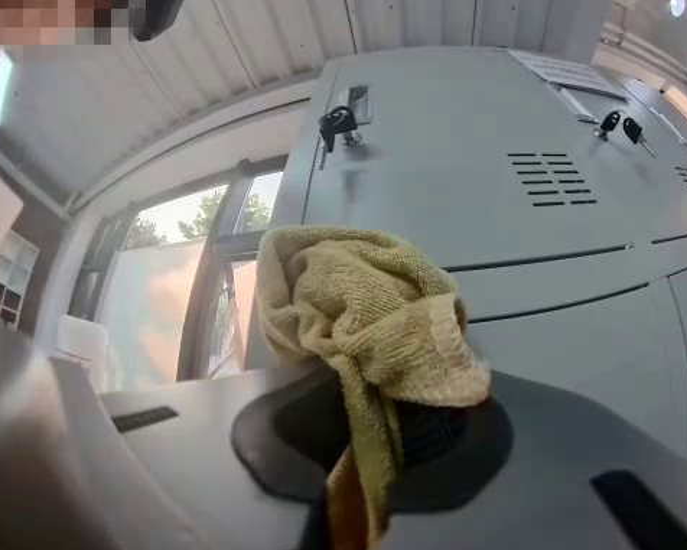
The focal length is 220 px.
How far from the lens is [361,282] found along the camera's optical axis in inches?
3.42

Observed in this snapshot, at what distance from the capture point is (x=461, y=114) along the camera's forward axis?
16.5 cm

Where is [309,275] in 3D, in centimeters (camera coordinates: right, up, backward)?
(-1.5, 0.0, -9.7)

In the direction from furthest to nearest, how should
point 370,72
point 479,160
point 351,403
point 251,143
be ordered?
point 251,143 > point 370,72 > point 479,160 > point 351,403

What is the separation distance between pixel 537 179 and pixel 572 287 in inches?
3.60

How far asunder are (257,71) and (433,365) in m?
1.762

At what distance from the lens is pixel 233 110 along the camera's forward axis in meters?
1.148

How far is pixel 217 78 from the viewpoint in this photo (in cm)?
106.2

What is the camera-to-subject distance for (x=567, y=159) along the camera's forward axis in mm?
116

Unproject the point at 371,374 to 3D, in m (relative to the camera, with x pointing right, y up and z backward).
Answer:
(0.010, -0.038, -0.080)

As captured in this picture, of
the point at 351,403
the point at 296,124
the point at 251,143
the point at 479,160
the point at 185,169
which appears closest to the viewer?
the point at 351,403

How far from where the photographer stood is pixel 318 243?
0.339ft

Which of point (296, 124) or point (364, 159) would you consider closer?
point (364, 159)

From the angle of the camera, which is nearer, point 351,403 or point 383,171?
point 351,403

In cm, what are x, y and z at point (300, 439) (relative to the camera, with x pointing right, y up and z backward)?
(-1.7, -5.9, -7.0)

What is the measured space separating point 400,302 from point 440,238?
0.227ft

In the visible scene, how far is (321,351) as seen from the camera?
89mm

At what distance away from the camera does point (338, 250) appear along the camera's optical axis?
96 mm

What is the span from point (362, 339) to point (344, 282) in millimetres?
24

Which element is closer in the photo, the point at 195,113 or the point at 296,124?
the point at 296,124

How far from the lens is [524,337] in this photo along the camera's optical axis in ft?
0.312

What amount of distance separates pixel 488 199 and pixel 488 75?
0.805ft

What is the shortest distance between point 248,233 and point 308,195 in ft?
3.666
